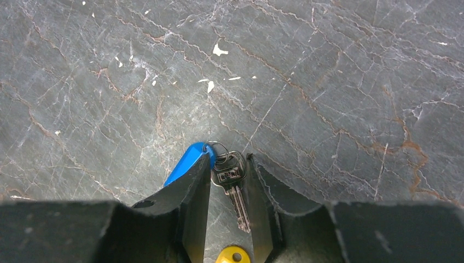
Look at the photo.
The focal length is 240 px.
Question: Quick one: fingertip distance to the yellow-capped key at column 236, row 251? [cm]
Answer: around 6.1 centimeters

